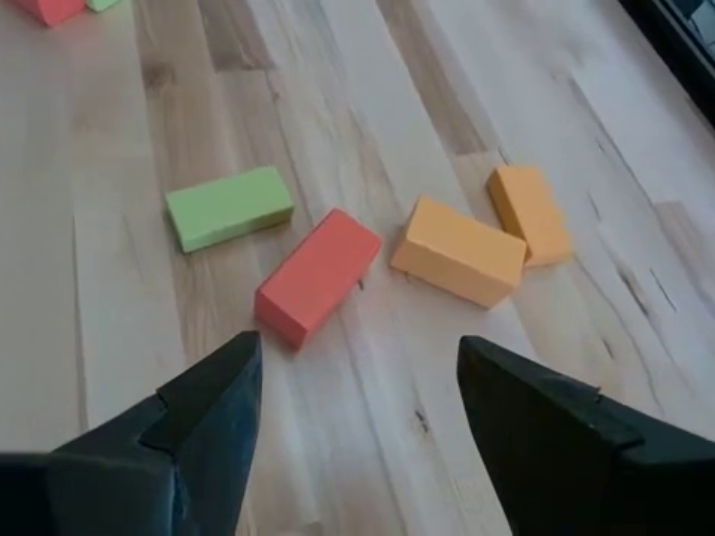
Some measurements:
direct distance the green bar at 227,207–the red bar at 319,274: 6.3 cm
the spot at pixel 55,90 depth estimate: 26.7 cm
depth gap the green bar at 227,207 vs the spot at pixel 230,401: 16.5 cm
